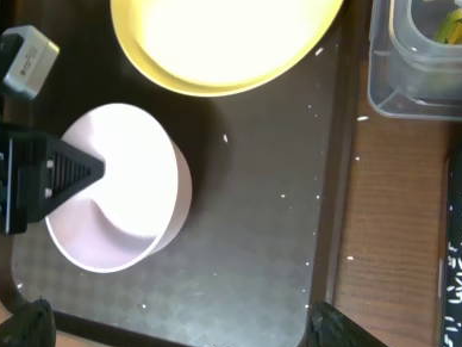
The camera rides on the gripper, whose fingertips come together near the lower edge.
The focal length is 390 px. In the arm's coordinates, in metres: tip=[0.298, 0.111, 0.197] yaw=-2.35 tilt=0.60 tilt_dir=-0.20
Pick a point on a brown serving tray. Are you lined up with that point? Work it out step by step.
Brown serving tray: at (276, 277)
Spot straight below the gripper: (274, 257)
Error right in the picture ~ 0.001 m
Error up in the picture ~ -0.014 m
Picture right, in the arm's axes = (cos(yaw), sin(yaw)) = (cos(-2.35), sin(-2.35)) = (-0.703, -0.711)
Picture up, in the arm's axes = (-sin(yaw), cos(yaw)) = (0.711, -0.703)
Move = error right * picture right + error up * picture up = 0.001 * (-0.703, -0.711) + (-0.014) * (0.711, -0.703) = (-0.011, 0.009) m
Target = tip + move = (0.298, 0.111) + (-0.011, 0.009) = (0.287, 0.120) m
Distance to move = sqrt((-0.011)**2 + 0.009**2) = 0.014 m
Lined up (within 0.02 m)? 0.014 < 0.02, so yes
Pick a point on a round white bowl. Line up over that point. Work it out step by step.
Round white bowl: at (126, 194)
Spot straight below the gripper: (274, 257)
Error right in the picture ~ -0.121 m
Error up in the picture ~ 0.048 m
Picture right, in the arm's axes = (cos(yaw), sin(yaw)) = (cos(-2.35), sin(-2.35)) = (-0.703, -0.711)
Picture up, in the arm's axes = (-sin(yaw), cos(yaw)) = (0.711, -0.703)
Move = error right * picture right + error up * picture up = -0.121 * (-0.703, -0.711) + 0.048 * (0.711, -0.703) = (0.119, 0.052) m
Target = tip + move = (0.298, 0.111) + (0.119, 0.052) = (0.417, 0.163) m
Distance to move = sqrt(0.119**2 + 0.052**2) = 0.130 m
Lined up to begin with (within 0.02 m)? 0.130 >= 0.02, so no
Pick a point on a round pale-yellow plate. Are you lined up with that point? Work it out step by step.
Round pale-yellow plate: at (214, 28)
Spot straight below the gripper: (274, 257)
Error right in the picture ~ -0.043 m
Error up in the picture ~ 0.180 m
Picture right, in the arm's axes = (cos(yaw), sin(yaw)) = (cos(-2.35), sin(-2.35)) = (-0.703, -0.711)
Picture up, in the arm's axes = (-sin(yaw), cos(yaw)) = (0.711, -0.703)
Move = error right * picture right + error up * picture up = -0.043 * (-0.703, -0.711) + 0.180 * (0.711, -0.703) = (0.158, -0.096) m
Target = tip + move = (0.298, 0.111) + (0.158, -0.096) = (0.456, 0.015) m
Distance to move = sqrt(0.158**2 + (-0.096)**2) = 0.185 m
Lined up (within 0.02 m)? 0.185 >= 0.02, so no
